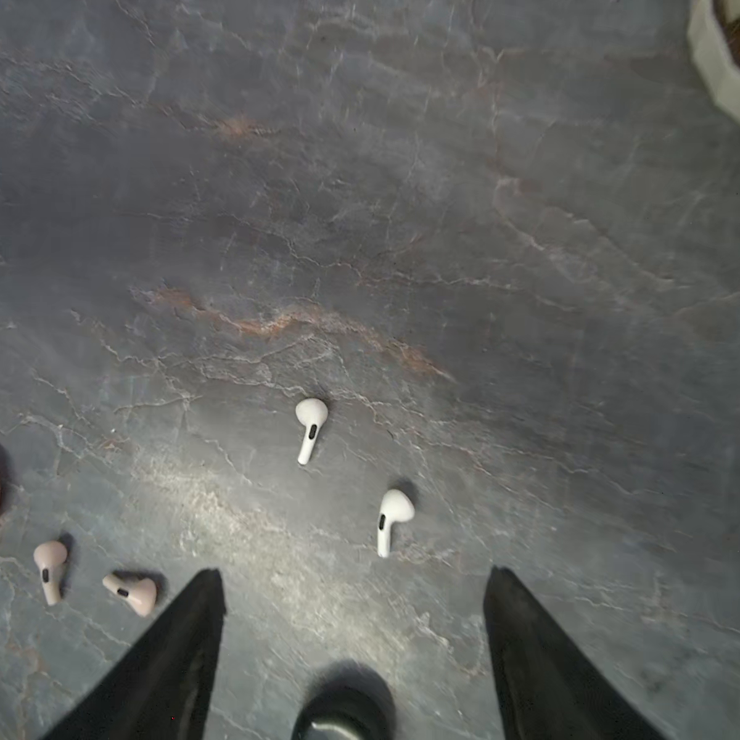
Determine the axial distance between the fingertips and the white earbud seen at (394, 504). (Unit: inches) About 3.6 in
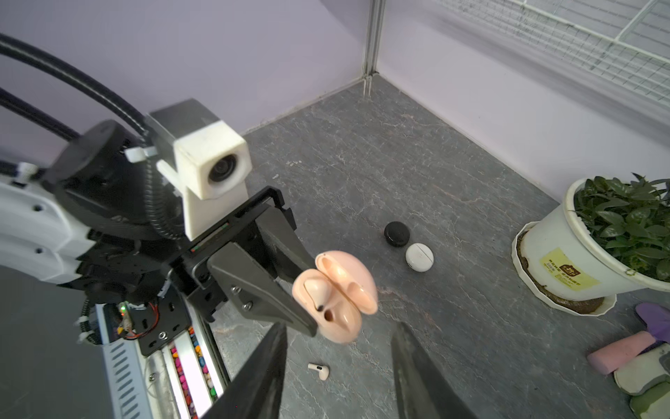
Determine the axial distance between the fingertips and the black puck seen at (396, 232). (Unit: inches) About 13.1 in
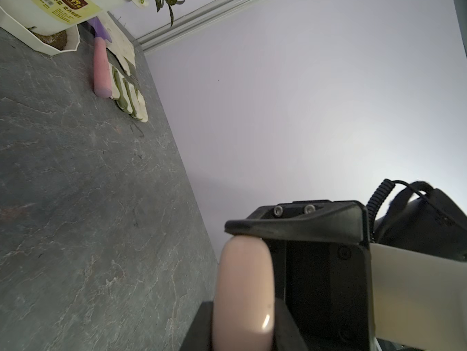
Determine the axial distance between the fingertips and the plant pot seen at (48, 6). (Unit: inches) About 9.8 in
